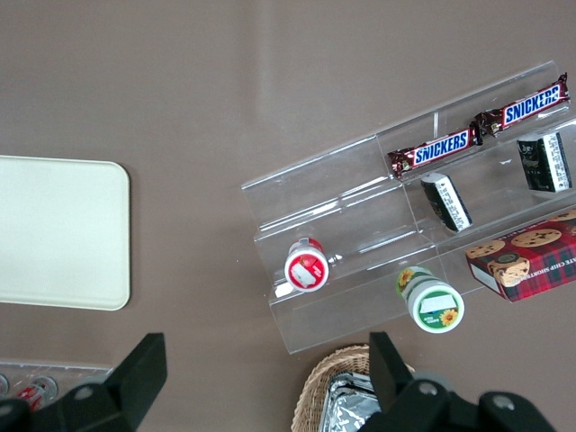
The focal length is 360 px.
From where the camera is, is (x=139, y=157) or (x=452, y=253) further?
(x=139, y=157)

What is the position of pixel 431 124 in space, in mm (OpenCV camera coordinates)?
(212, -136, 550)

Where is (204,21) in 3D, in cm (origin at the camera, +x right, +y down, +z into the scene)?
(-13.5, -29.3, 54.6)

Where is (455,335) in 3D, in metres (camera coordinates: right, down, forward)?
(0.269, 0.202, 0.594)

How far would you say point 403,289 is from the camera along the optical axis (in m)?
0.393

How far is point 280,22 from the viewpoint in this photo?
540 millimetres

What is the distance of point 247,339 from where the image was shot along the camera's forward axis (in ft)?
2.016

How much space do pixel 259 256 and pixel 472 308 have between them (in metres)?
0.357

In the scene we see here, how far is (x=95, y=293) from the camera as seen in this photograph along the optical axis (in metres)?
0.620

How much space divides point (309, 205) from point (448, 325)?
0.287m

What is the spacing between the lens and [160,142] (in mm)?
577

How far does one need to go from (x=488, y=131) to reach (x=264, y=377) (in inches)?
20.54

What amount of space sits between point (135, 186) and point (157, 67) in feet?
0.630

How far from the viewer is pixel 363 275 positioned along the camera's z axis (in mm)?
573

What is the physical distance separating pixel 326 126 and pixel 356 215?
149mm

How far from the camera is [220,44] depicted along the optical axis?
1.805 ft

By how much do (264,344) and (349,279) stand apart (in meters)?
0.188

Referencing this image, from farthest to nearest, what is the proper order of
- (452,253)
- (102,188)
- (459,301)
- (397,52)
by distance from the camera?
(102,188) → (397,52) → (452,253) → (459,301)

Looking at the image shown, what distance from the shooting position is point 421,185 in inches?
19.82

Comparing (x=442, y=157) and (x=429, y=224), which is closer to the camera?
(x=442, y=157)

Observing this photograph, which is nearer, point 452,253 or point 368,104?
point 452,253

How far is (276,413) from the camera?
0.630 meters

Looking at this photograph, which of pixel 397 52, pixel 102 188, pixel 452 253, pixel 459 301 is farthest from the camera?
pixel 102 188
